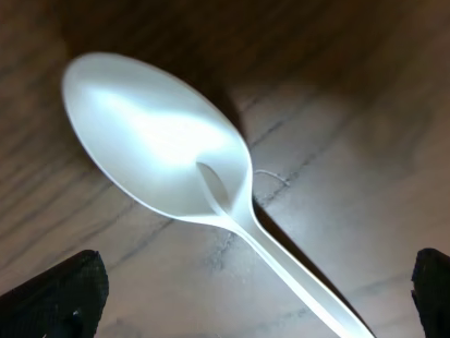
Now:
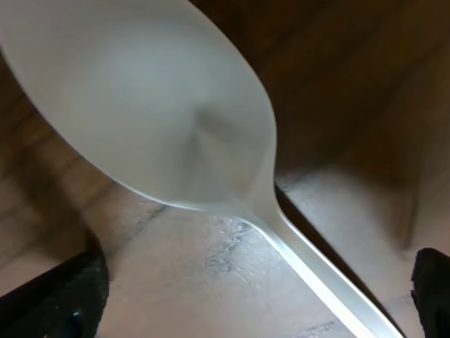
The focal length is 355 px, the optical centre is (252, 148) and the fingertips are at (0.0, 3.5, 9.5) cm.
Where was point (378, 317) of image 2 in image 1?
[341, 306]
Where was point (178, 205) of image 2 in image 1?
[182, 219]
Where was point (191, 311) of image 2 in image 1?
[192, 301]
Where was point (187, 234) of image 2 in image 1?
[189, 240]
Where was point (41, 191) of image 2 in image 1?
[82, 207]
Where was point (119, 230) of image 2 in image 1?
[138, 237]
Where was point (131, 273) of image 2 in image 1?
[145, 270]
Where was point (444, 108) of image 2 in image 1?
[375, 146]
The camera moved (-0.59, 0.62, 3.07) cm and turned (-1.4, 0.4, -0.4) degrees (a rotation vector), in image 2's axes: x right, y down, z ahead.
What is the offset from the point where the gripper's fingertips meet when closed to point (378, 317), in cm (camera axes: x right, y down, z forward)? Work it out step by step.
Same point in image 1: (341, 306)
Lens distortion: small
With the camera's turn undone = (341, 306) rotated by (1.4, -0.4, 0.4) degrees = (336, 296)
Disparity in x = 336 − 378 = -42 px
Pixels from centre = 336 − 252 = 84 px
Depth = (focal length × move right − pixels from centre × move ahead) / disparity = (355 × (-0.59) − 84 × 3.07) / (-42) = (-209.45 − 257.88) / (-42) = -467.33 / (-42) = 11.1 cm
Right of the camera = (x − centre x) × depth / focal length = (378 − 252) × 11.1 / 355 = 3.9 cm
Down from the camera = (y − centre y) × depth / focal length = (317 − 148) × 11.1 / 355 = 5.3 cm
Offset = (right, down, depth) − fingertips = (3.9, 5.3, 11.1) − (0.0, 3.5, 9.5) = (3.9, 1.8, 1.6) cm
If I closed now, would that point be between the fingertips? no
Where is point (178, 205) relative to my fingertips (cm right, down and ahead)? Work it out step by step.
Same point in image 1: (182, 219)
Lens distortion: small
With the camera's turn undone = (182, 219) rotated by (1.4, -0.4, 0.4) degrees = (179, 210)
Disparity in y = 210 − 205 = 5 px, too small to triangulate
Estimated depth ≈ 8.2 cm
Right of the camera = (x − centre x) × depth / focal length = (178 − 252) × 8.2 / 355 = -1.7 cm
Down from the camera = (y − centre y) × depth / focal length = (205 − 148) × 8.2 / 355 = 1.3 cm
Offset = (right, down, depth) − fingertips = (-1.7, 1.3, 8.2) − (0.0, 3.5, 9.5) = (-1.7, -2.2, -1.3) cm
If I closed now, would that point be between the fingertips? no
